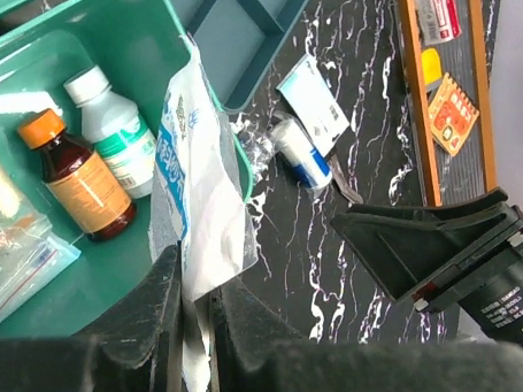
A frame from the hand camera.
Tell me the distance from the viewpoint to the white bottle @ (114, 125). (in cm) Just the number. 32.1
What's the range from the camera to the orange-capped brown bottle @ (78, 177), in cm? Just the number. 31.0
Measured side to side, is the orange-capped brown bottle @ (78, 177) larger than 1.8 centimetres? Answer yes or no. yes
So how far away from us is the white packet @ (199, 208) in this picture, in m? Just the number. 0.116
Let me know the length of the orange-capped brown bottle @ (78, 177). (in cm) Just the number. 10.0
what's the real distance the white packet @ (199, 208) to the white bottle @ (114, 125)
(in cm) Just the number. 22.0
